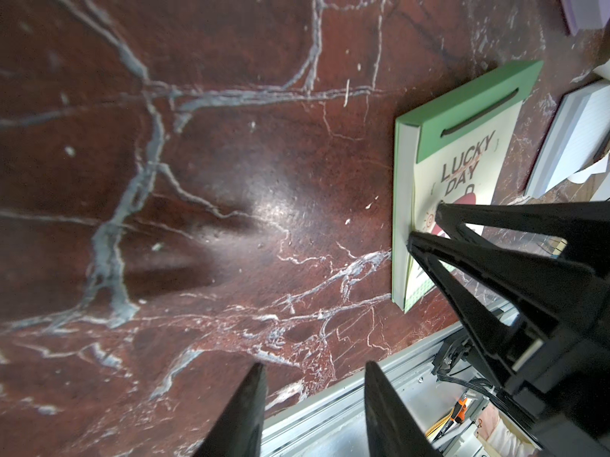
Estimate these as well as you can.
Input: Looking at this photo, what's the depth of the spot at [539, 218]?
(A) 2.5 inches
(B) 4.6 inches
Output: B
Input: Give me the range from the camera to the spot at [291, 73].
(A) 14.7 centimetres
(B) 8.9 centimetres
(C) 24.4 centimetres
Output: B
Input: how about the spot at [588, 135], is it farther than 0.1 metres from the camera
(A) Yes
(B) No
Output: A
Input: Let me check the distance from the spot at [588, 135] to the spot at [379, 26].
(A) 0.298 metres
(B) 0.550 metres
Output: A
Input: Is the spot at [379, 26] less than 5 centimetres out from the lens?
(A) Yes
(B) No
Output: B
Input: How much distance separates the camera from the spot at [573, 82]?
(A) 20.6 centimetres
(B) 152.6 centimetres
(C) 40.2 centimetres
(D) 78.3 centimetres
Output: A
